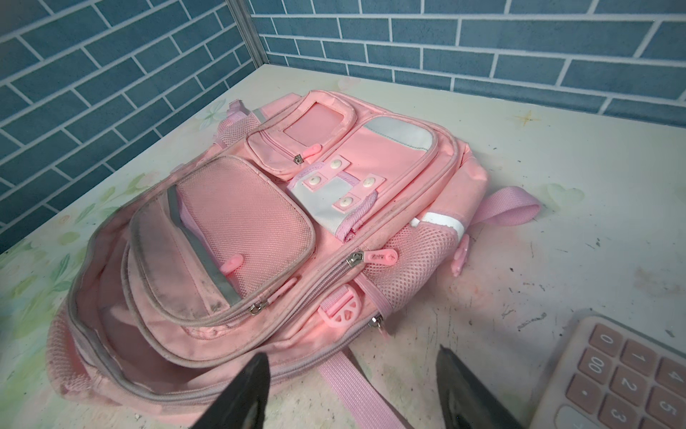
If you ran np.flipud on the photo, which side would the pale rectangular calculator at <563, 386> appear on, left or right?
Right.
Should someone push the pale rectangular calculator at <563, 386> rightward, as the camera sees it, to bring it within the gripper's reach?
No.
